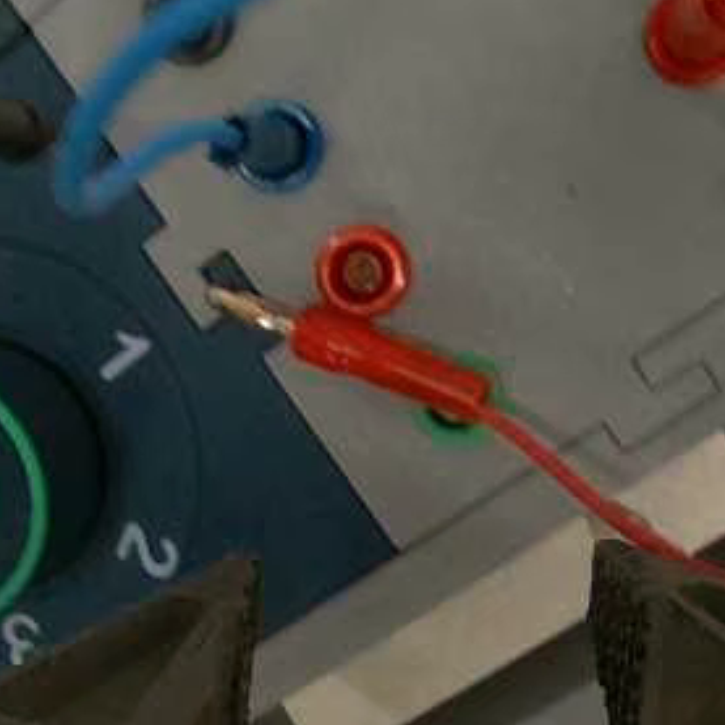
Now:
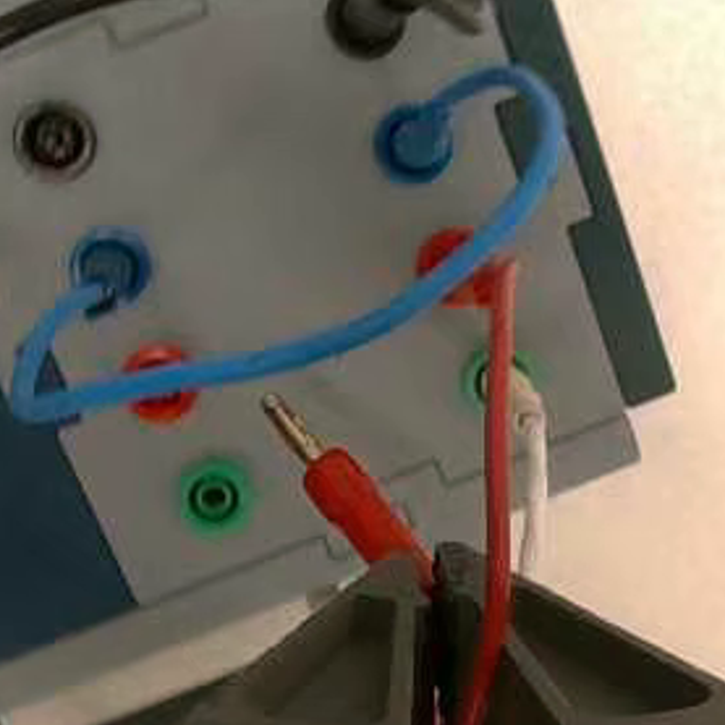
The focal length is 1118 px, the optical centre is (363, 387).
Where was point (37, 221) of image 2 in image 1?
[190, 112]
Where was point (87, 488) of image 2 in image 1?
[310, 417]
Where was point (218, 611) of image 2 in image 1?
[496, 543]
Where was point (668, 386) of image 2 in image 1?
out of view
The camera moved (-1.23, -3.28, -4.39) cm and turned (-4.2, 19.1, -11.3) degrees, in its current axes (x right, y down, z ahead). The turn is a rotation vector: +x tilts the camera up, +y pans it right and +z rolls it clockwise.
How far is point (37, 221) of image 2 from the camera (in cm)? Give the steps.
In image 1: (190, 112)
Lens distortion: small
Corrected for the turn = (190, 112) rotated by (4.2, -19.1, 11.3) degrees = (-158, -85)
Parallax in y = -85 - 221 = -306 px
Pixels from centre = -85 - 387 = -472 px
Depth = (focal length * move down - pixels from centre * move ahead) / parallax = (1118 * (-3.28) - (-472) * (-4.39)) / (-306) = (-3667.04 - 2072.08) / (-306) = -5739.12 / (-306) = 18.8 cm
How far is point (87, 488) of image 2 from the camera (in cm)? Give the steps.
In image 1: (310, 417)
Lens distortion: small
Corrected for the turn = (310, 417) rotated by (4.2, -19.1, 11.3) degrees = (-79, 283)
Parallax in y = 283 - 488 = -205 px
Pixels from centre = 283 - 387 = -104 px
Depth = (focal length * move down - pixels from centre * move ahead) / parallax = (1118 * (-3.28) - (-104) * (-4.39)) / (-205) = (-3667.04 - 456.56) / (-205) = -4123.6 / (-205) = 20.1 cm
